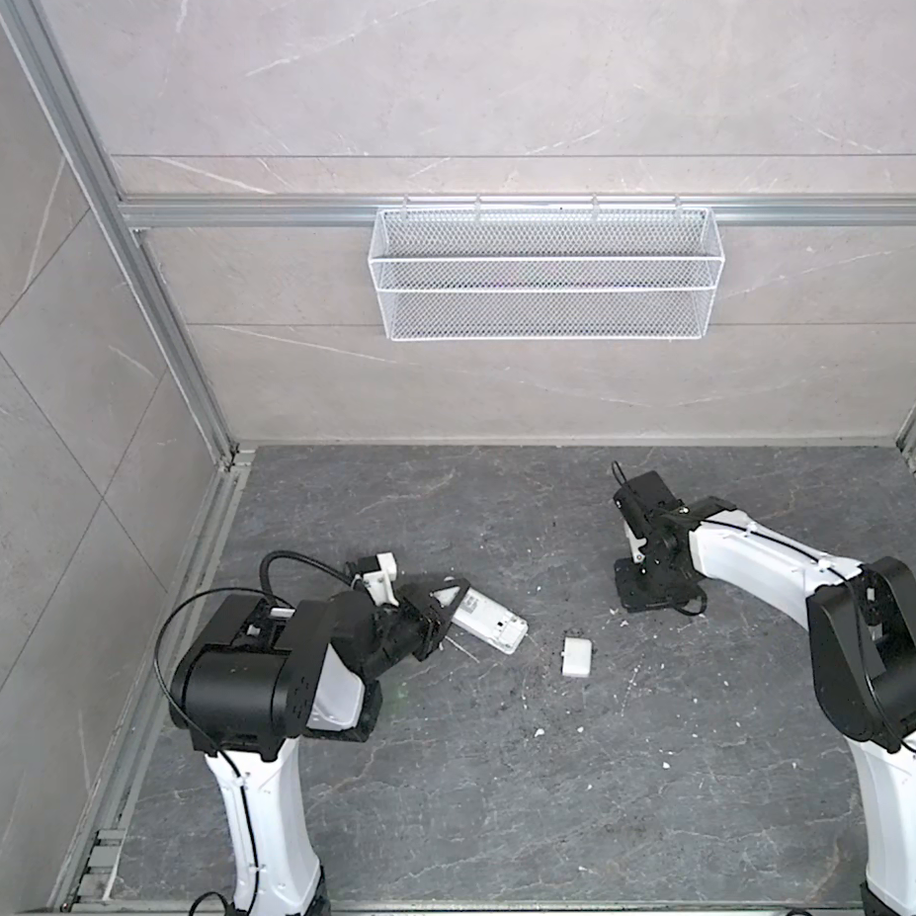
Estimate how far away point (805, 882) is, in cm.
80.3
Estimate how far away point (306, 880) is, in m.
0.651
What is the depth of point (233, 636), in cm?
58.2
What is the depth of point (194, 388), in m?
1.135
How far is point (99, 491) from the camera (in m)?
0.924
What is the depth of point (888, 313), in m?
1.076
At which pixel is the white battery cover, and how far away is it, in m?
(575, 659), 0.970 m
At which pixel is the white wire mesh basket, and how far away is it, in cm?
(513, 285), 95.5 cm
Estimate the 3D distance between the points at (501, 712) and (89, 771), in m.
0.523
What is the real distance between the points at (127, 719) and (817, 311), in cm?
113.5
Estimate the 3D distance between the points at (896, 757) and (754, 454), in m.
0.713
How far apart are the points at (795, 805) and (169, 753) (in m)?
0.768
